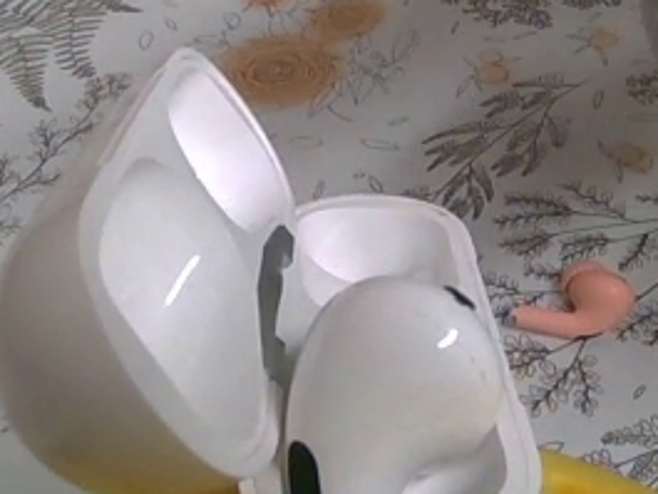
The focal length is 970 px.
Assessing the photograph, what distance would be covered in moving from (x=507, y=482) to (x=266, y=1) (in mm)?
343

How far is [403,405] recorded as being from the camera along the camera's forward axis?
0.066 meters

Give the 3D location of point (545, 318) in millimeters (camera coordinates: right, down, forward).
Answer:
(57, 19, 258)

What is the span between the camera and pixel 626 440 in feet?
0.777

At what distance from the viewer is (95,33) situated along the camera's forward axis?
1.236 ft

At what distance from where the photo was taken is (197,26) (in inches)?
14.86

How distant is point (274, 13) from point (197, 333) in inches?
12.95

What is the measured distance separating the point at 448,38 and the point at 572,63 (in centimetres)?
4.8

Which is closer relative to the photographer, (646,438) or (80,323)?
(80,323)

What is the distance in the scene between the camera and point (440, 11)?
375mm

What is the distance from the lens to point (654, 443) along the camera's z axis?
0.236 m

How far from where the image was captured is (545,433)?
240 millimetres

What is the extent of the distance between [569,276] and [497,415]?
212 millimetres

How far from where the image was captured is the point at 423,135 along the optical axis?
0.322m

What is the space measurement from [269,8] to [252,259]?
314 millimetres

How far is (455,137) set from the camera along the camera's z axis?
1.050 ft

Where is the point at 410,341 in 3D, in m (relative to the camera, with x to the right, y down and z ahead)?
(0.006, 0.006, 0.066)

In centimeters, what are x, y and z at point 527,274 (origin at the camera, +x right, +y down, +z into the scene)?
(5.7, 0.7, 27.6)
